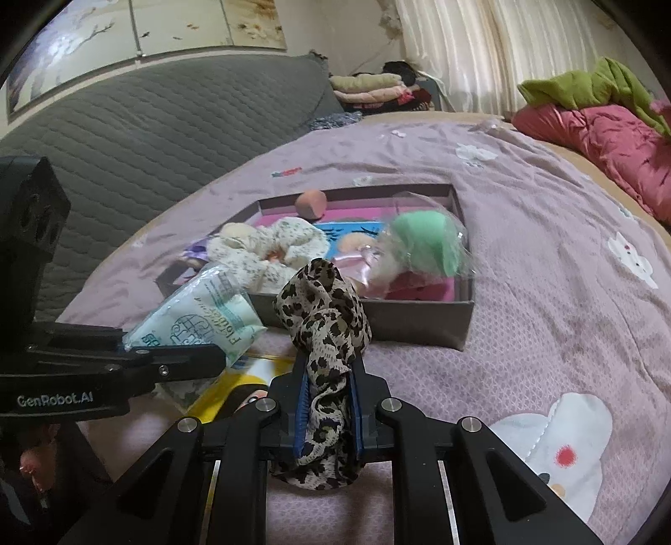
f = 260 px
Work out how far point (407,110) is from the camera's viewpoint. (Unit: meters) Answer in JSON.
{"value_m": 1.46}
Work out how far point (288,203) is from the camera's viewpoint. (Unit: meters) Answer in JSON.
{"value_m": 0.38}
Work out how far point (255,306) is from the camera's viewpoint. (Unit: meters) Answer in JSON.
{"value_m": 0.18}
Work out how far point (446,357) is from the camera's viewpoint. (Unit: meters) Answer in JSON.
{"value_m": 0.14}
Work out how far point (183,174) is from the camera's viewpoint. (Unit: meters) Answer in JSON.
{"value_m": 0.68}
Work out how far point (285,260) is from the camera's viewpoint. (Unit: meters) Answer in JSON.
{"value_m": 0.21}
